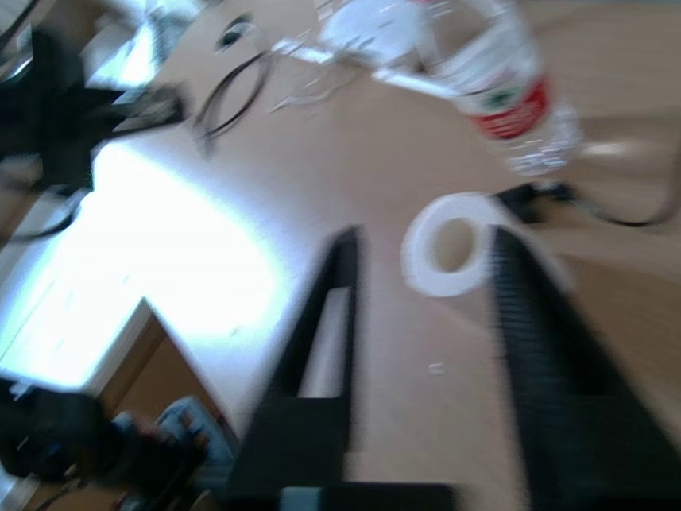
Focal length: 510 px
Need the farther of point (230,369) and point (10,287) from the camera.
point (10,287)
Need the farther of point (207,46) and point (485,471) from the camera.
point (207,46)
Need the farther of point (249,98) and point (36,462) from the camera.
point (249,98)
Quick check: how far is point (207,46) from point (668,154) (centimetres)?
91.8
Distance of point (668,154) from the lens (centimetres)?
34.8
